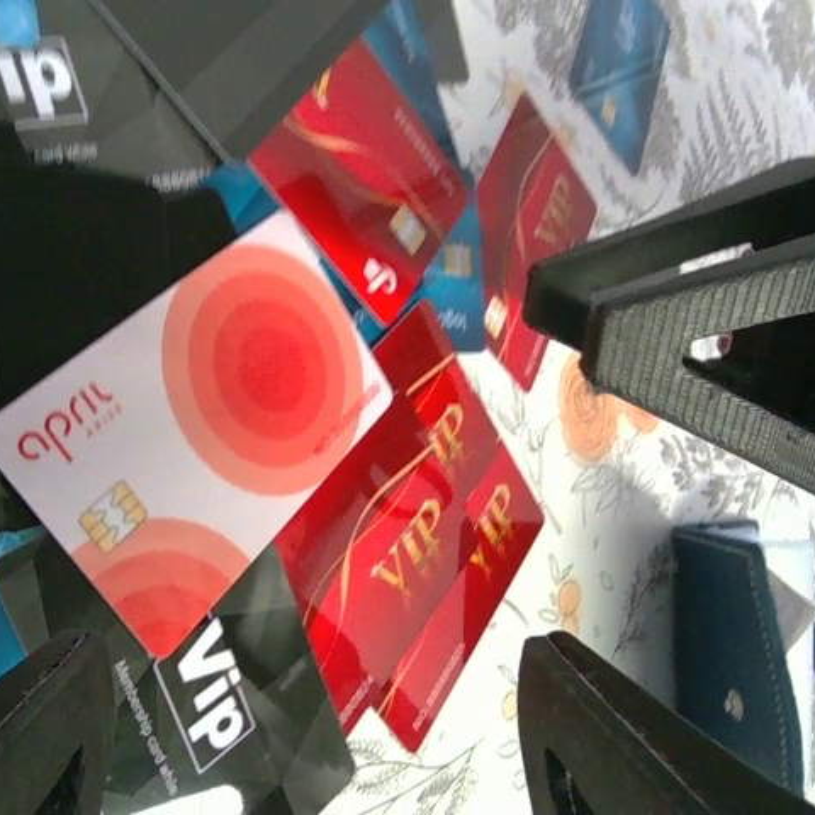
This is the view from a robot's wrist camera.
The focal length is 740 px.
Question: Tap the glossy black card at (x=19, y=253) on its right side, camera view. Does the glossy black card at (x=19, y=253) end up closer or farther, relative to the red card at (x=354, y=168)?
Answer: farther

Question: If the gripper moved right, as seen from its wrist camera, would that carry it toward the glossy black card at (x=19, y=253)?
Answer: no

